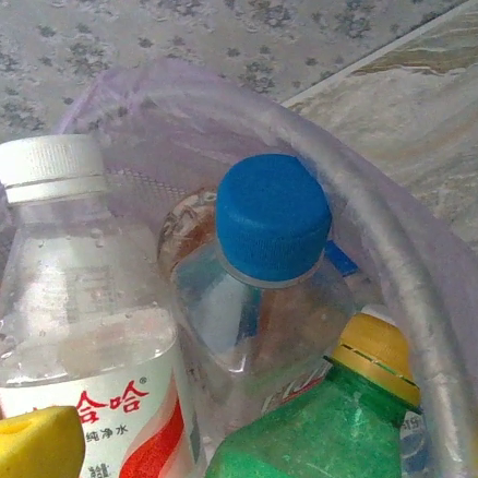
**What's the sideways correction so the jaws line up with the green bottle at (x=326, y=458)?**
1.5 cm to the right

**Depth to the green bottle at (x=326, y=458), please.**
10.4 cm

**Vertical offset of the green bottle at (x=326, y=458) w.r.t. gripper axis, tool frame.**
1.6 cm down

